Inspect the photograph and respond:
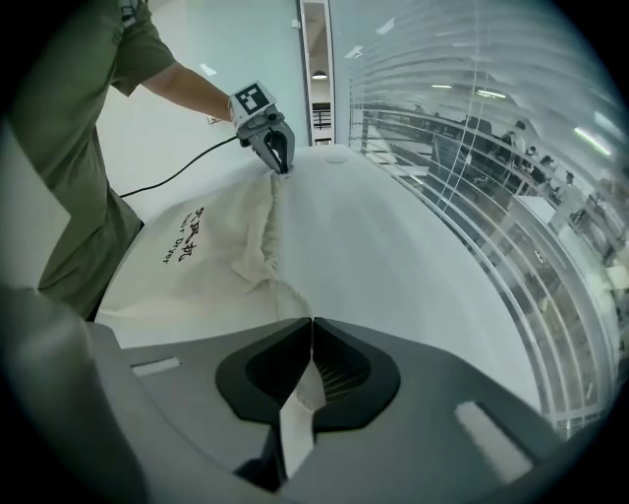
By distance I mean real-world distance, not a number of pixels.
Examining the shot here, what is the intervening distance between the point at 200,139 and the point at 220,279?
1426 mm

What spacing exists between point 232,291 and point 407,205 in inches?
10.25

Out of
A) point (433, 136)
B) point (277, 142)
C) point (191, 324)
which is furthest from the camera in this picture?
point (277, 142)

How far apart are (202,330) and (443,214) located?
336 mm

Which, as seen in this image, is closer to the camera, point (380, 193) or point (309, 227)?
point (309, 227)

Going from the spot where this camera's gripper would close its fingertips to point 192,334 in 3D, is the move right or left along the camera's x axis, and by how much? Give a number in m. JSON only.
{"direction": "left", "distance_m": 0.105}

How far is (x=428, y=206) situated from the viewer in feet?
0.691

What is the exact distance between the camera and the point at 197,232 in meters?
0.194

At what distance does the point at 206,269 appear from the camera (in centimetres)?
14.9

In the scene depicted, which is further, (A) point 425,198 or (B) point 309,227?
(A) point 425,198

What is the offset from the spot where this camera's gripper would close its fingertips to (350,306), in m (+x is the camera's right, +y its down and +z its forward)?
(0.036, -0.006, 0.008)

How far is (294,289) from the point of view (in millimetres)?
128

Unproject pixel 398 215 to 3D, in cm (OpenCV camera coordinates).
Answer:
(11.8, -4.7, 19.0)

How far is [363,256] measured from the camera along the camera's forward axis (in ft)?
0.483

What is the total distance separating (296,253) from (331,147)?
1.550ft

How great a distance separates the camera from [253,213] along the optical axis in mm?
204

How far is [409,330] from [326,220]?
0.148m

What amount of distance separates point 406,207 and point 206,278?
0.928 feet

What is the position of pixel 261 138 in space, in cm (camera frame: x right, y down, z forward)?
(-10.9, -22.7, 25.6)

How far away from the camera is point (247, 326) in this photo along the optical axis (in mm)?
108

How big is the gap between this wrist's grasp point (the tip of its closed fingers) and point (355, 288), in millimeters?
49

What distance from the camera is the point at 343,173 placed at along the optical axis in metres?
0.290

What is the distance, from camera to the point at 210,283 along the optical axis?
13.7 cm

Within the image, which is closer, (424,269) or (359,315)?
(359,315)

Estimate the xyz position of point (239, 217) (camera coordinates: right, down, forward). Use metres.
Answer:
(-0.111, -0.046, 0.202)

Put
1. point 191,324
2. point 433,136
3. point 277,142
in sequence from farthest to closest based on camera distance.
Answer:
1. point 277,142
2. point 433,136
3. point 191,324
